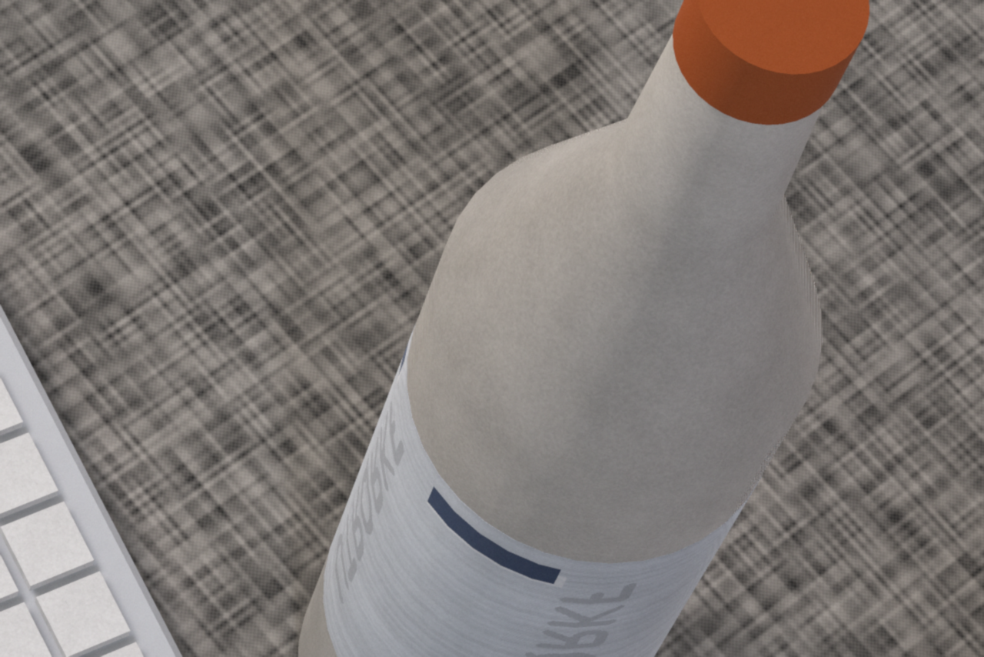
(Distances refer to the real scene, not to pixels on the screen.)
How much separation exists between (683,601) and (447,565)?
58 millimetres

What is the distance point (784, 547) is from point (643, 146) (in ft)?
0.910

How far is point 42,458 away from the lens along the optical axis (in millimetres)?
907

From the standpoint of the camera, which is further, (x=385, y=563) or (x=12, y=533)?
(x=12, y=533)

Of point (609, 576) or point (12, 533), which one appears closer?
point (609, 576)

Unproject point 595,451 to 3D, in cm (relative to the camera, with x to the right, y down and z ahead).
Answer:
(1.9, 2.3, 73.3)

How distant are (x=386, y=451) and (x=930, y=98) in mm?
268

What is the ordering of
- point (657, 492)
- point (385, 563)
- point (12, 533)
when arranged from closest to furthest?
point (657, 492)
point (385, 563)
point (12, 533)

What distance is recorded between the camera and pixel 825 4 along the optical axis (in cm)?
65.6

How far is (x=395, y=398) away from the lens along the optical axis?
793 mm

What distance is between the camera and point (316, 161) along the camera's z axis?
97.3 cm

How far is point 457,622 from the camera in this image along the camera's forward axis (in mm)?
810

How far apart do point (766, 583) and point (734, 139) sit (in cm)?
29.1

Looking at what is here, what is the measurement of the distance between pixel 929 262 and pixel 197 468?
0.198 m

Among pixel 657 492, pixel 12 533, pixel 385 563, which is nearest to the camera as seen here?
pixel 657 492

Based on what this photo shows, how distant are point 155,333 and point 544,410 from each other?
0.755 feet

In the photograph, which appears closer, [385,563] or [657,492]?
[657,492]

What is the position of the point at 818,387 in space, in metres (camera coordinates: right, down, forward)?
(0.081, 0.015, 0.971)

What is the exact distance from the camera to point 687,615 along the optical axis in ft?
3.070

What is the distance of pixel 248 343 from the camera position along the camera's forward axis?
0.946 m

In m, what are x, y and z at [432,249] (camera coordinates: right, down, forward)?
(-0.015, -0.019, 0.968)

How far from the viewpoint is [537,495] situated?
0.750 m

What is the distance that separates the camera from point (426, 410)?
2.515 ft
